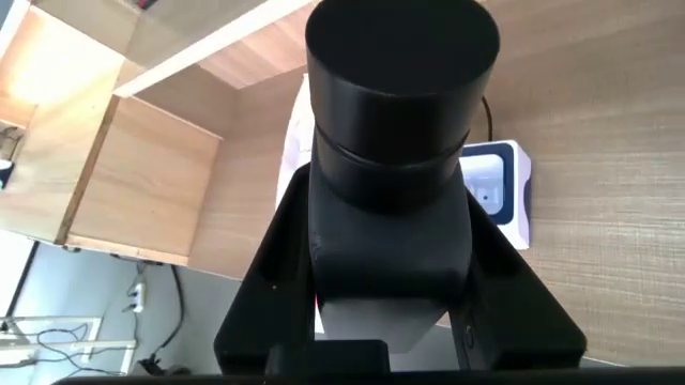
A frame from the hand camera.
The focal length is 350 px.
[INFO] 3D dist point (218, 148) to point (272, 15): 557 mm
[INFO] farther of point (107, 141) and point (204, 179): point (204, 179)
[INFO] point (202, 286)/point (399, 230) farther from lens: point (202, 286)
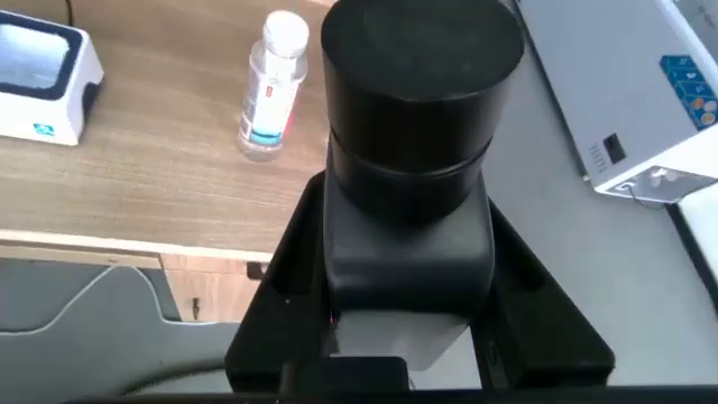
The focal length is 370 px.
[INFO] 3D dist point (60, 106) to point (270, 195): 230 mm
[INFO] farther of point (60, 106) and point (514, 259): point (60, 106)
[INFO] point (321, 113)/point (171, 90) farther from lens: point (321, 113)
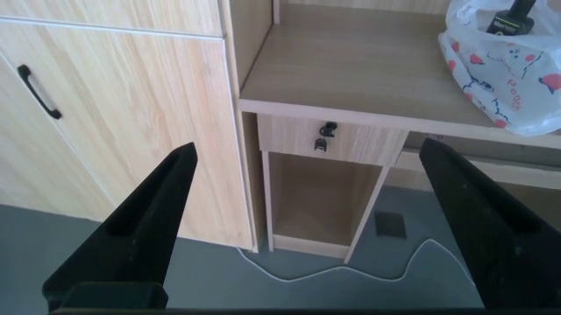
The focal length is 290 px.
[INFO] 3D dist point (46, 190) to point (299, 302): 905 mm
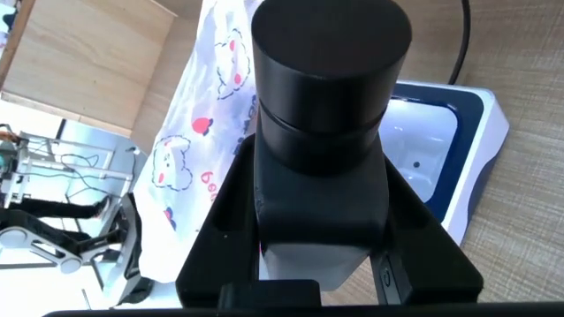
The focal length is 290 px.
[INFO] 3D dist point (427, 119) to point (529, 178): 84 mm
